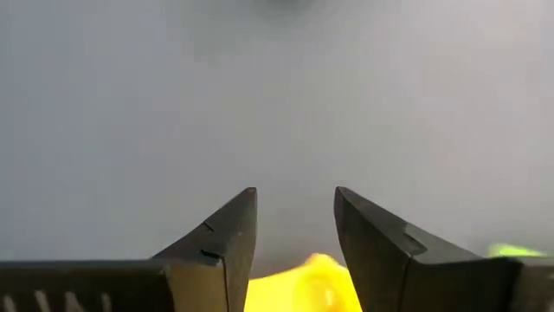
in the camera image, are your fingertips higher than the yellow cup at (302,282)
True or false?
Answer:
True.
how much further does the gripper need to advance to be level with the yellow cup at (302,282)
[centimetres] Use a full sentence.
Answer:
The along-axis distance from the fingertips to the yellow cup at (302,282) works out to 3.1 cm.
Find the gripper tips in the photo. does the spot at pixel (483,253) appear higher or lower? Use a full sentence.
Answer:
In the photo, the spot at pixel (483,253) appears lower than the gripper tips.
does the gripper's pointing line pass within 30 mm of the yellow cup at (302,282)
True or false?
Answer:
False.
